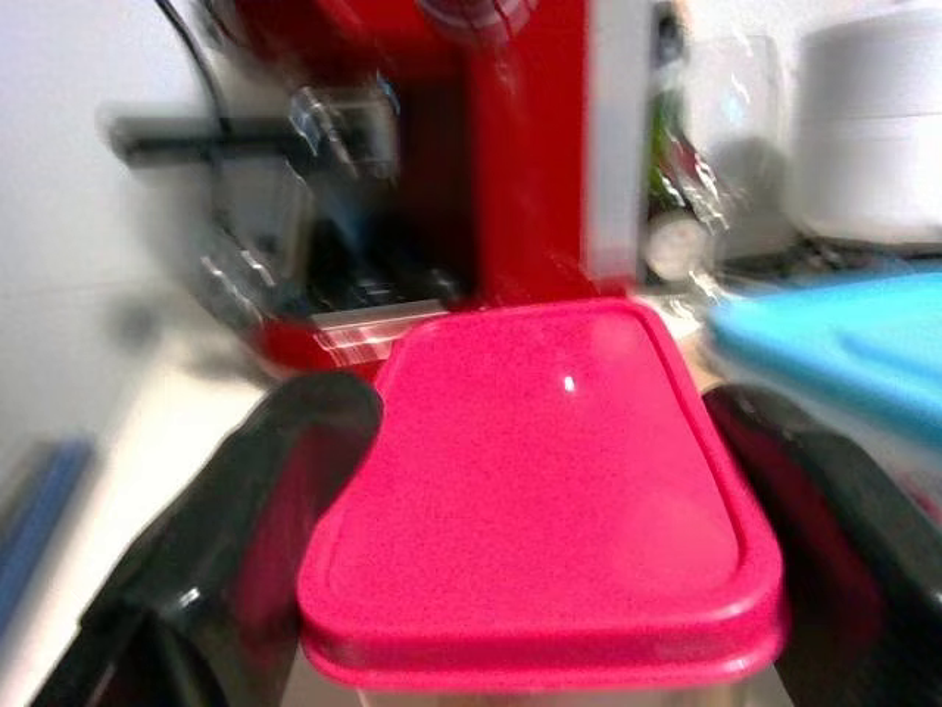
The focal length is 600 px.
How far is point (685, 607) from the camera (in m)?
0.065
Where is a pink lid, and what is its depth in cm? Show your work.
Position in the image: (546, 470)
Opposite edges: (333, 504), (749, 489)
Span in the image = √((749 - 333)² + (504 - 489)²) = 416 px
Physical span ≈ 5.8 cm
Depth = focal length · physical span / span in the image = 600 · 5.8 / 416 = 8.4 cm
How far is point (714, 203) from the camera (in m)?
0.456
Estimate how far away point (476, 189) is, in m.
0.335
